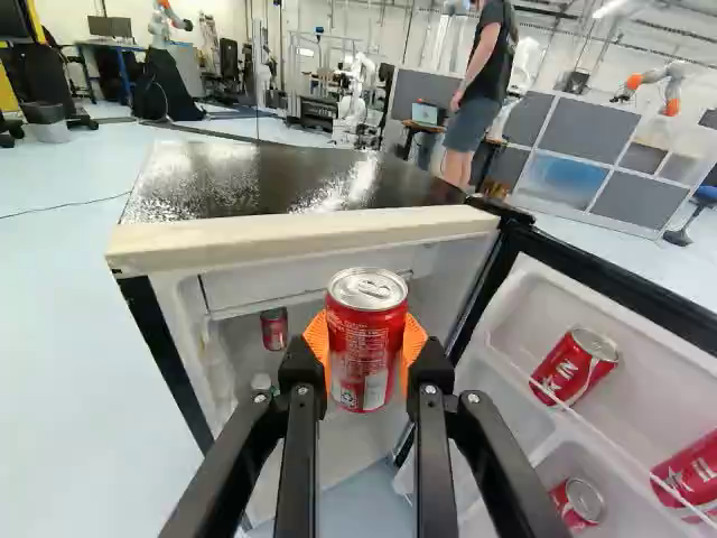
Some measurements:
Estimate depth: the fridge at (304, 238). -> Around 26.5 centimetres
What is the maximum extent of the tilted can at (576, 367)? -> Around 10.7 centimetres
